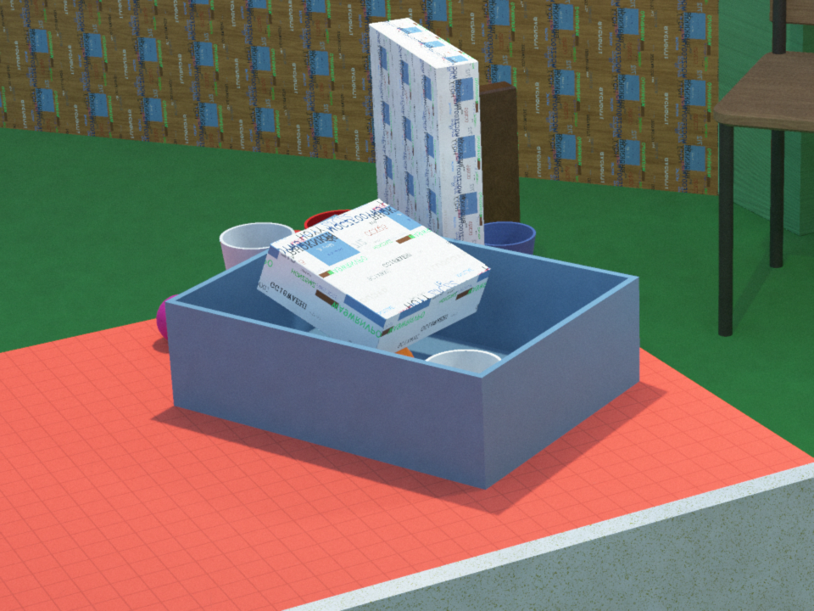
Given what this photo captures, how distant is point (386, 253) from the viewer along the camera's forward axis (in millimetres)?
2589

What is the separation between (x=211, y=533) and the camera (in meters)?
2.335

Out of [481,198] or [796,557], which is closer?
[796,557]

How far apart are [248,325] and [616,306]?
383 mm

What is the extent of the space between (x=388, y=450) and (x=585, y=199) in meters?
3.110

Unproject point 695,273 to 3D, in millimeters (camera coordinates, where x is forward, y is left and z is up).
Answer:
(5065, -599, 66)

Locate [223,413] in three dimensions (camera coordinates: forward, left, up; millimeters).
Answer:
(2573, 193, -114)

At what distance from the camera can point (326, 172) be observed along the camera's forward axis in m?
5.763

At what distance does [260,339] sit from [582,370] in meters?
0.332

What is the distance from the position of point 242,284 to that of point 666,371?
0.469 metres

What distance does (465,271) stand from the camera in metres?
2.605

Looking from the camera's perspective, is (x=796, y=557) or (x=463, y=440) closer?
(x=796, y=557)

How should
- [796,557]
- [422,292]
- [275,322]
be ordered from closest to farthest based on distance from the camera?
[796,557]
[422,292]
[275,322]

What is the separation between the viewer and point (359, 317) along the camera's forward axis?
2.494 metres

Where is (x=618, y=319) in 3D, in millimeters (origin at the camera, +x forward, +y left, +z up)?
(2554, -221, -15)

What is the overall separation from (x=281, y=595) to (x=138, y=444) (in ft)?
1.219

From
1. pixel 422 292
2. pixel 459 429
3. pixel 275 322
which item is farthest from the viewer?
pixel 275 322

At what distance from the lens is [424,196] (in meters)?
2.757

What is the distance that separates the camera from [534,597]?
168.9 centimetres

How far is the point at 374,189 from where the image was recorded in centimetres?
563.7

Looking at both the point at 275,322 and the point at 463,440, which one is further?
the point at 275,322

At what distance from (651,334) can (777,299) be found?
31.1 centimetres

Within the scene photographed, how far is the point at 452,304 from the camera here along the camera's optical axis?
2591mm
